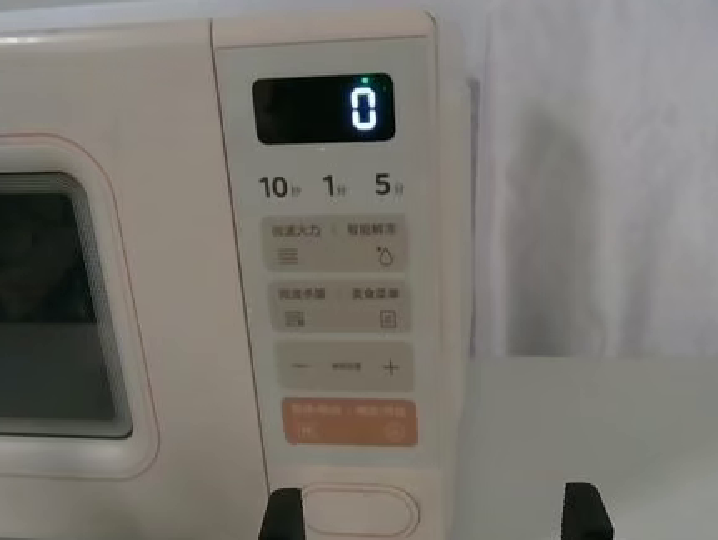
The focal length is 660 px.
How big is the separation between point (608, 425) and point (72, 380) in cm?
32.3

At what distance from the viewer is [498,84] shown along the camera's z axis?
55.7 cm

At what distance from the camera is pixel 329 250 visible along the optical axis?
25.9 cm

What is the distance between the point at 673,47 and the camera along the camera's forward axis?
1.718ft

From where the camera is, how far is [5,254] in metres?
0.292

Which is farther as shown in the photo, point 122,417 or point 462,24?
point 462,24

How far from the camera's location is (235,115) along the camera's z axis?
0.817ft

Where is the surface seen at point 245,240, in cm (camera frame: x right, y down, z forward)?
(-4.4, -1.1, 26.4)

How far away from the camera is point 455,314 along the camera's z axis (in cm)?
30.0

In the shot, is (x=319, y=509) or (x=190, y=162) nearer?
(x=190, y=162)

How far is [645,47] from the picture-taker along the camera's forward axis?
1.731ft

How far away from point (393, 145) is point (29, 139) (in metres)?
0.145

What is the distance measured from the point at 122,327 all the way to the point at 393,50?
164 millimetres

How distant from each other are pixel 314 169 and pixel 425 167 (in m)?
0.042

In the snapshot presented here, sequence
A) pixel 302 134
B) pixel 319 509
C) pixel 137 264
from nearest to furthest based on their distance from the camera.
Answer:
1. pixel 302 134
2. pixel 137 264
3. pixel 319 509

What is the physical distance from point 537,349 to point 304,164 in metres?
0.434

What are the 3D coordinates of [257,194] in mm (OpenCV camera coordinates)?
(-39, -29, 257)

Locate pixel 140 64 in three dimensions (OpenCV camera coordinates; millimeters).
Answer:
(-80, -76, 250)

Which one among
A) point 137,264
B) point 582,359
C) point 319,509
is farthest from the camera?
point 582,359

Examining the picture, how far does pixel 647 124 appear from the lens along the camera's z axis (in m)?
0.544

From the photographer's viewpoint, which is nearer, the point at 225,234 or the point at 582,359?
the point at 225,234

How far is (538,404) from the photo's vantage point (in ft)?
1.492

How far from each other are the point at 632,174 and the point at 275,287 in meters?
0.407
